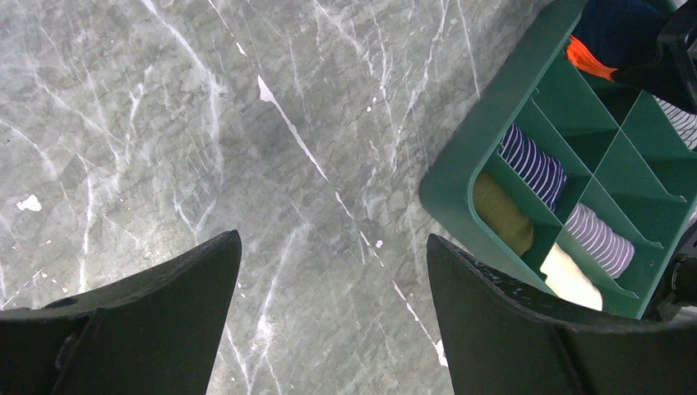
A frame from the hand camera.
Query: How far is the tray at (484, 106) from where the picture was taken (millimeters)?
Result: I'd say 331 mm.
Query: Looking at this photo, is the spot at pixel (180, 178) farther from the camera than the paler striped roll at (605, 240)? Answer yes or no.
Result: No.
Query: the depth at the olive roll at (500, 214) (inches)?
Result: It's 12.3 in away.
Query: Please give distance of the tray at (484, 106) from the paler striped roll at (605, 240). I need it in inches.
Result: Close to 7.1 in.
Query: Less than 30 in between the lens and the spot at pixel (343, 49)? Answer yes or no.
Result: Yes.
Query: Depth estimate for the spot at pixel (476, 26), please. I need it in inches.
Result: Looks like 14.1 in.
